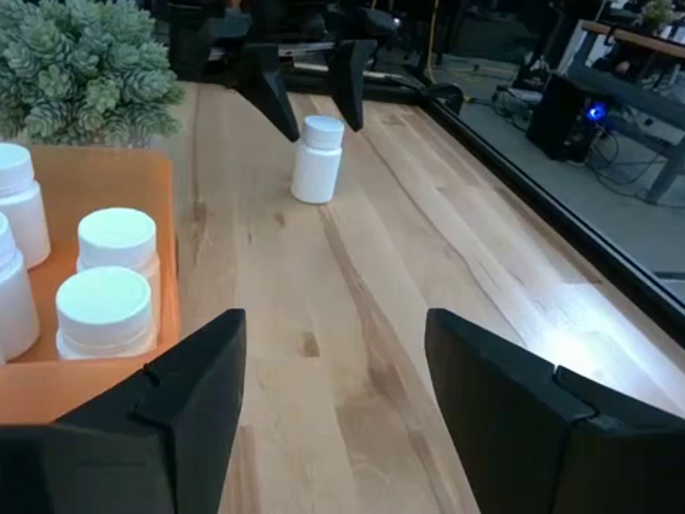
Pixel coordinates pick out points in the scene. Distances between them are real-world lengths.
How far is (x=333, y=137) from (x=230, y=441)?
0.339 m

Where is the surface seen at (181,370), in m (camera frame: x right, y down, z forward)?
(-0.025, 0.018, 0.071)

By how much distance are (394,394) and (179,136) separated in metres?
0.372

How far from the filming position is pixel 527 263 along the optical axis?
41.7 cm

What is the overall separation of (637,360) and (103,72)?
420mm

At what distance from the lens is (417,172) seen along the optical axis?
0.537m

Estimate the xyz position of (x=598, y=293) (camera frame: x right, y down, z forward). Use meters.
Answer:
(0.209, 0.030, 0.400)

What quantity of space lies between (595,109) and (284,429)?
3.635 meters

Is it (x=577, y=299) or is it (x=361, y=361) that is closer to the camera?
(x=361, y=361)

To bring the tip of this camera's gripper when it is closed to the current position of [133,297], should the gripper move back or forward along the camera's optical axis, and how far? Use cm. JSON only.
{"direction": "forward", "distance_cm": 7.0}

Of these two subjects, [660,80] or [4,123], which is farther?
[660,80]

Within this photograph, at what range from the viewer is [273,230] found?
0.378 meters

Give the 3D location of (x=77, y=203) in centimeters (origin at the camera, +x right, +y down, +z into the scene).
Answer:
(-17.7, -3.6, 29.5)

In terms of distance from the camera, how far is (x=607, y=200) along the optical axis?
295.7 centimetres

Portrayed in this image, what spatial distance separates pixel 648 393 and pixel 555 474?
0.299 metres

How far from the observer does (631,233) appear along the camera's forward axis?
8.630 feet

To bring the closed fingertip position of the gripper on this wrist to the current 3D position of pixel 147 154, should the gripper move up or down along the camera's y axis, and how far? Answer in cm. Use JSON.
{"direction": "up", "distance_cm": 8.5}

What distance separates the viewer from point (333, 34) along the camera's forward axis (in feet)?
1.336

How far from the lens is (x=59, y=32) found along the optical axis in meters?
0.287

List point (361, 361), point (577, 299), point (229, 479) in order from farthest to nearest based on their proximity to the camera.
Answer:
point (577, 299)
point (361, 361)
point (229, 479)

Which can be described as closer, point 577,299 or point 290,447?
point 290,447

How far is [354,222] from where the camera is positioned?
41.6 centimetres

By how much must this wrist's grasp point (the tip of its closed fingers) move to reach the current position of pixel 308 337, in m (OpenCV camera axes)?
(-0.022, 0.031, 0.177)

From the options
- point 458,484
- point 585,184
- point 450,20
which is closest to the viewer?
point 458,484

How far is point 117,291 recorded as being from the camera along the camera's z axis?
0.594 feet

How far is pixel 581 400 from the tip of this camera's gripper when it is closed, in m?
0.053

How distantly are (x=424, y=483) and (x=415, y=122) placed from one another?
55.8 cm
